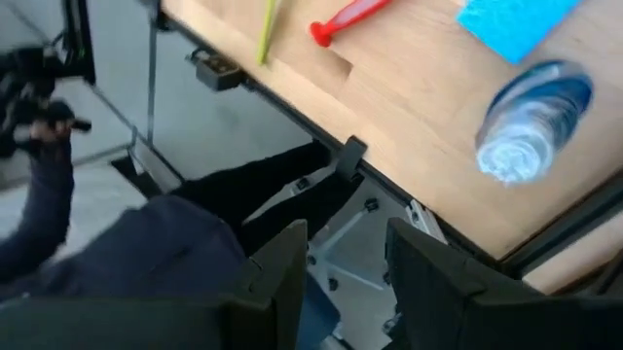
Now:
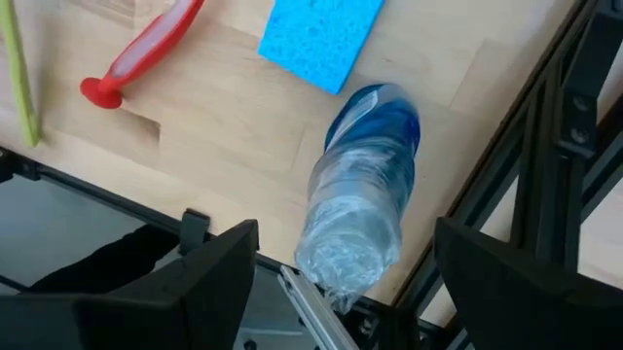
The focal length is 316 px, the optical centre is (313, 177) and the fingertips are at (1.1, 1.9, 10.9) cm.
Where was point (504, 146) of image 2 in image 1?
out of view
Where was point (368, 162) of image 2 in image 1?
[543, 111]
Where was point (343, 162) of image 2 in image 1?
[521, 108]
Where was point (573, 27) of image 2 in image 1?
out of view
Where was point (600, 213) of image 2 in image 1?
out of view
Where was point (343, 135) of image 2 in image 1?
[523, 93]
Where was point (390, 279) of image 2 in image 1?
[507, 238]
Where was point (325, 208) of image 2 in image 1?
[503, 131]
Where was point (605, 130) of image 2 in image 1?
out of view
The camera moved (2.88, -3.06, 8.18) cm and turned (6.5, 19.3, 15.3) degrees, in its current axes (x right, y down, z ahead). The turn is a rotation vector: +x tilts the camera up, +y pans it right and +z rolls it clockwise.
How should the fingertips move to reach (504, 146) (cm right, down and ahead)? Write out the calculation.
Match in image 1: out of view, so can't triangulate
Depth ≈ 20.6 cm
Right of the camera ≈ 12.6 cm
Down from the camera ≈ -2.1 cm
Offset = (right, down, depth) − fingertips = (12.6, -2.1, 20.6) − (1.1, 1.9, 10.9) = (11.5, -4.0, 9.7) cm
Would closing now pinch that exact spot? no
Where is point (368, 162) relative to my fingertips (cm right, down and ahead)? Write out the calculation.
Match in image 1: (543, 111)
Lens distortion: small
With the camera's turn undone = (543, 111) rotated by (-6.5, -19.3, -15.3) degrees = (390, 119)
Shift in y = 119 − 162 = -43 px
Pixels from centre = 119 − 177 = -58 px
Depth = (focal length × move down − pixels from centre × move ahead) ÷ shift = (316 × (-3.06) − (-58) × 8.18) ÷ (-43) = (-966.96 − (-474.44)) ÷ (-43) = -492.52 ÷ (-43) = 11.5 cm
Right of the camera = (x − centre x) × depth ÷ focal length = (368 − 313) × 11.5 ÷ 316 = 2.0 cm
Down from the camera = (y − centre y) × depth ÷ focal length = (162 − 177) × 11.5 ÷ 316 = -0.5 cm
Offset = (right, down, depth) − fingertips = (2.0, -0.5, 11.5) − (1.1, 1.9, 10.9) = (0.9, -2.4, 0.6) cm
Would closing now pinch that exact spot? no
